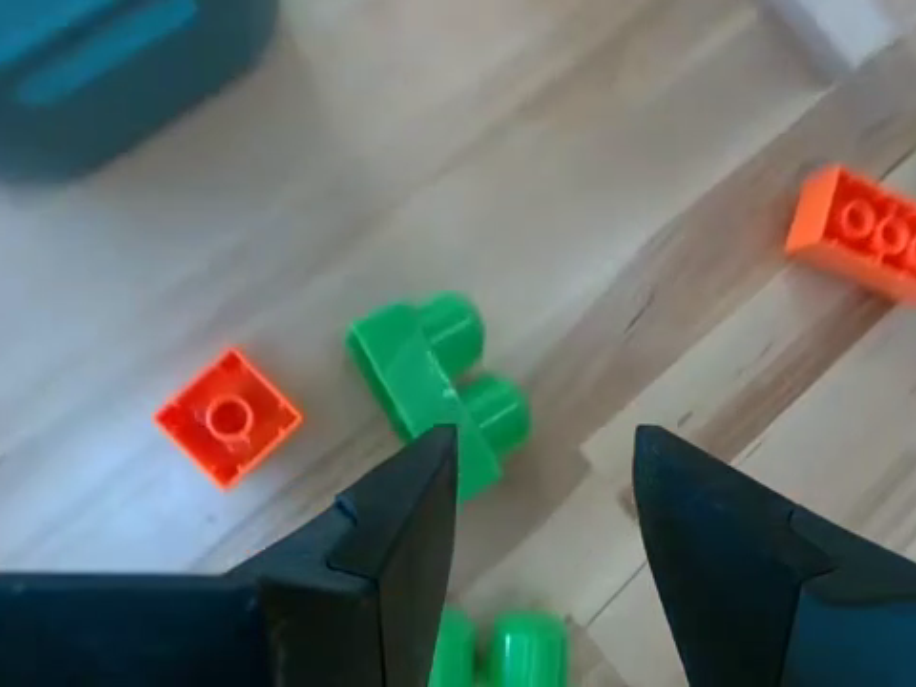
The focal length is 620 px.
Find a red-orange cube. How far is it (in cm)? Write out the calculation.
Position in the image: (229, 418)
Edges: (191, 456), (265, 381)
Size in pixels = sqrt((265 - 191)**2 + (456 - 381)**2) = 105 px
Physical size ~ 3.0 cm
Distance = focal length * physical size / size in pixels = 620 * 3.0 / 105 = 17.7 cm
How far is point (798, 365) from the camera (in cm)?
24.6
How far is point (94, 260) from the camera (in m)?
0.197
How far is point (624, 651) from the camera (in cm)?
22.4
